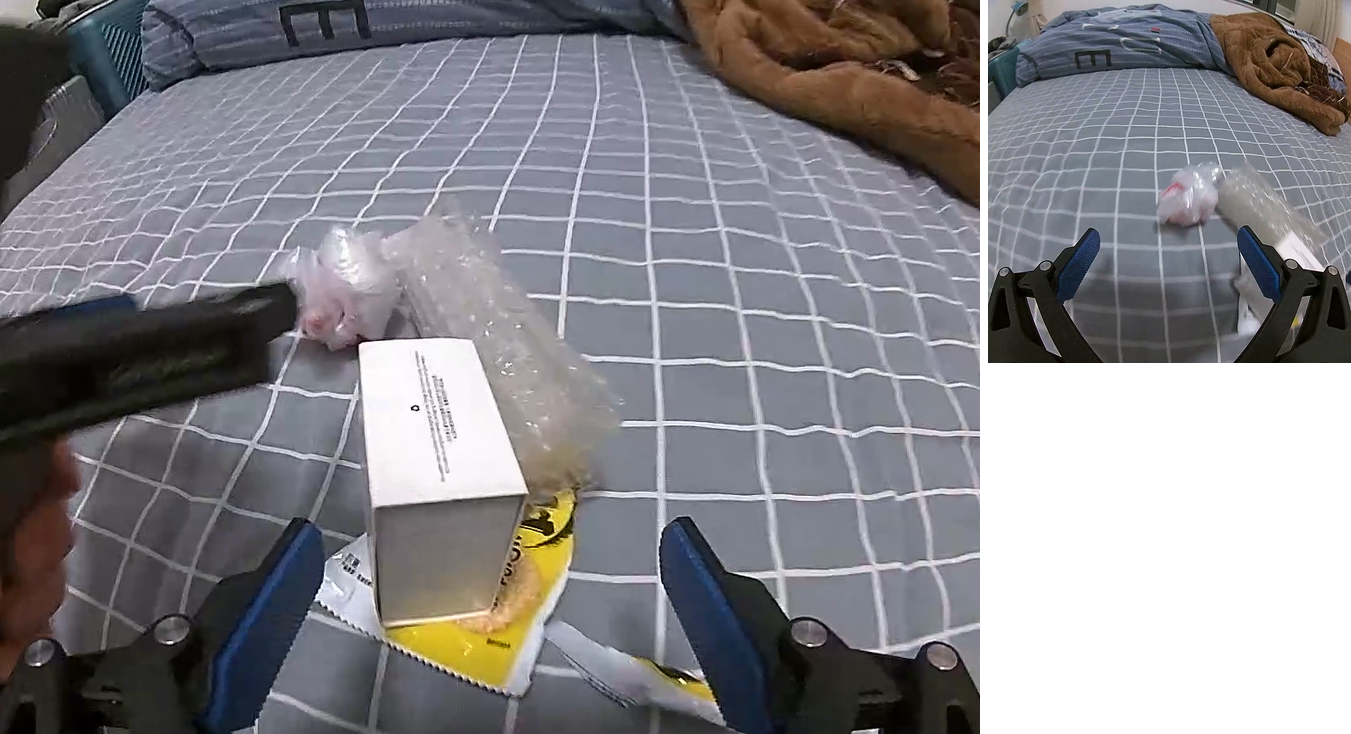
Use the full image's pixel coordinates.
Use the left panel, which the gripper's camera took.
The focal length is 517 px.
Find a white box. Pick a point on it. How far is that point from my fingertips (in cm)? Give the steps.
Where the fingertips would meet: at (501, 535), depth ≈ 12.9 cm
White box: at (439, 461), depth ≈ 13.3 cm
Forward = object depth - fingertip depth = 13.3 - 12.9 = 0.4 cm
Right of the fingertips ≈ -1.6 cm
Down from the fingertips ≈ -1.9 cm
Distance = √(forward² + right² + down²) = √(0.4² + (-1.6)² + (-1.9)²) = 2.5 cm
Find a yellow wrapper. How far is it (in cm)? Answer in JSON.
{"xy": [526, 602], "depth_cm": 16.9}
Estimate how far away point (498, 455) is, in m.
0.137
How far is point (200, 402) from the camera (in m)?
0.259
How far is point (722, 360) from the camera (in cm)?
24.6
